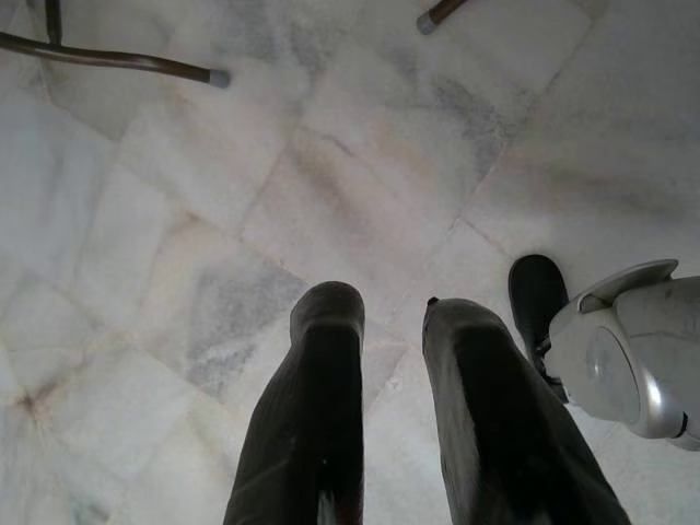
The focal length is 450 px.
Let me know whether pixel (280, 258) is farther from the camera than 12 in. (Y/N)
Y
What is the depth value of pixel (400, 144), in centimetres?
approximately 64.6 cm
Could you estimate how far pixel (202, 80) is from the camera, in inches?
approximately 27.0 in
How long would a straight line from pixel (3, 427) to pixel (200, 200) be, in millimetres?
approximately 630 mm
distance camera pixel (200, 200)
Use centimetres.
approximately 73.3 cm
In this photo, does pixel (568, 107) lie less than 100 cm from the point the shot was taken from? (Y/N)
Y
